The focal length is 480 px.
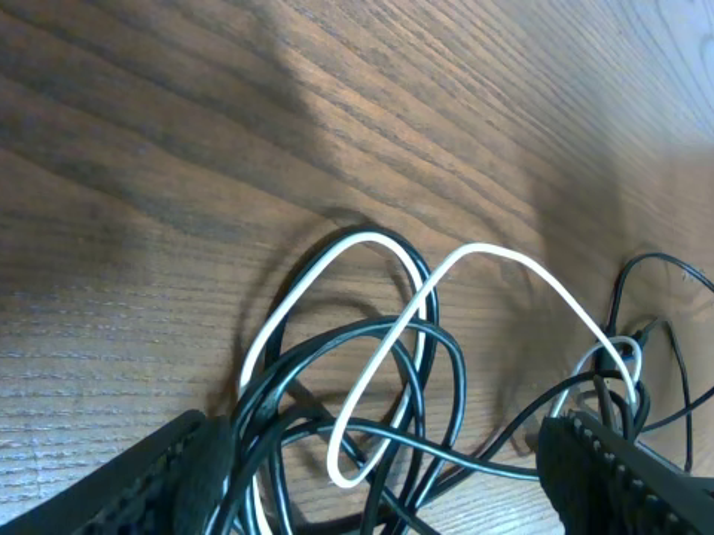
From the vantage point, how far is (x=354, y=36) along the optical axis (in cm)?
17.6

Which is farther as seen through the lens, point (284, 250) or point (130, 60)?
point (284, 250)

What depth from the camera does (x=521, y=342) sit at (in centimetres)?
26.3

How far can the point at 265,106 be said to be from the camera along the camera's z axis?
0.510ft

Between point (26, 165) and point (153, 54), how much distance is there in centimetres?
4.4

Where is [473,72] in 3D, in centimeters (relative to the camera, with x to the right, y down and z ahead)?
(5.5, -9.1, 22.1)

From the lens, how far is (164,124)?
0.14 m

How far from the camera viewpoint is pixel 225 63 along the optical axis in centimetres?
14.6

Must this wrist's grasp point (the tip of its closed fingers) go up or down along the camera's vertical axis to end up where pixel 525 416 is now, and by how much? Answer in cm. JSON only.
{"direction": "down", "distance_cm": 4.9}

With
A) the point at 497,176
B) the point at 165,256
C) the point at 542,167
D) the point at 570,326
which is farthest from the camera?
the point at 570,326

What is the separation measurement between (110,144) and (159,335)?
5.3cm

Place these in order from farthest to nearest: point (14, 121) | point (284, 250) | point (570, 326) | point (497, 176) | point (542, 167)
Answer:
point (570, 326), point (542, 167), point (497, 176), point (284, 250), point (14, 121)

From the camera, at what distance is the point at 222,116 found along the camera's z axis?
0.482 ft

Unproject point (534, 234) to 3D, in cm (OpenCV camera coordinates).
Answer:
(9.9, -1.9, 26.4)

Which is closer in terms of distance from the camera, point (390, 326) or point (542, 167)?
point (390, 326)

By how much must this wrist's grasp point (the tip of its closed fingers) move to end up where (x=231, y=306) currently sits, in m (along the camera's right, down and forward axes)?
(-0.044, -0.021, 0.057)

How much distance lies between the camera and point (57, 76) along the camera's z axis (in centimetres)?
12.0

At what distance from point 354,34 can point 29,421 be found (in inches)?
6.12

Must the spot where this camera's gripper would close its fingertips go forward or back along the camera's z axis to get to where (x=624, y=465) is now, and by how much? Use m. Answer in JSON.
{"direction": "back", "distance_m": 0.026}

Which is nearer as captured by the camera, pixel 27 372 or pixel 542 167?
pixel 27 372

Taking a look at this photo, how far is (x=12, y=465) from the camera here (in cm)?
12.0

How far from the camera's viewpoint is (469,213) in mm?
225

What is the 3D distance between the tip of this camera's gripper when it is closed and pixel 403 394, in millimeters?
106

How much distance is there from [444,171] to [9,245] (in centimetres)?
15.7

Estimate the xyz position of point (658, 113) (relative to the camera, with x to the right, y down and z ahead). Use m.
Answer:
(0.246, -0.126, 0.376)

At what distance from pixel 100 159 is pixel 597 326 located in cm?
28.6

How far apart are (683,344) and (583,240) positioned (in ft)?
0.84
